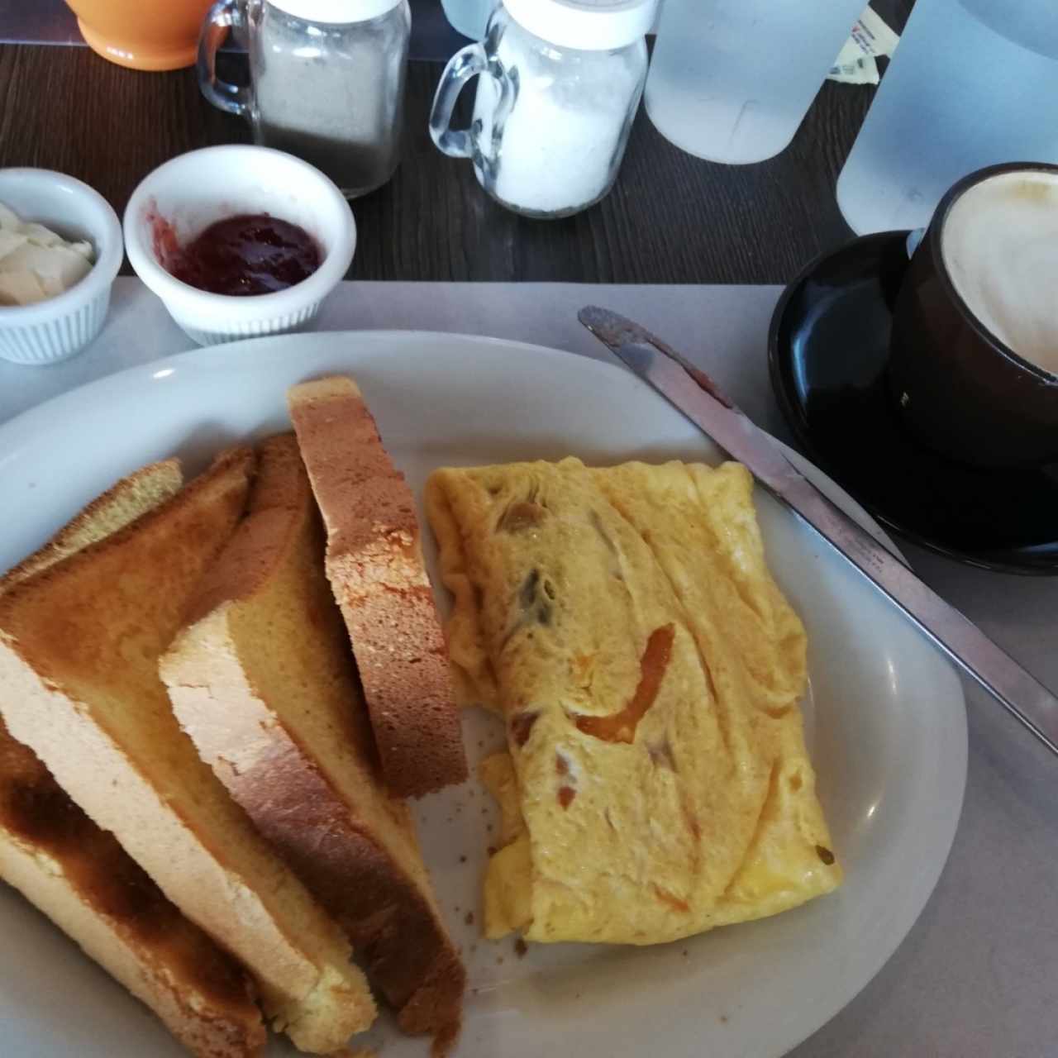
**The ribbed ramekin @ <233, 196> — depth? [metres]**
Approx. 0.389 m.

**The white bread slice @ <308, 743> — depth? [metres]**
Approx. 0.320 m.

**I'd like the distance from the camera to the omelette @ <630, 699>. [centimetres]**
Approx. 35.7 cm.

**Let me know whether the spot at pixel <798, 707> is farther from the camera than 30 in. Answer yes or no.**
No.

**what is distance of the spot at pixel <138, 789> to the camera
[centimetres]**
Approx. 30.7 cm.

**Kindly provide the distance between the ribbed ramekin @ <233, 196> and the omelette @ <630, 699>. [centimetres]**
Approx. 16.8 cm.

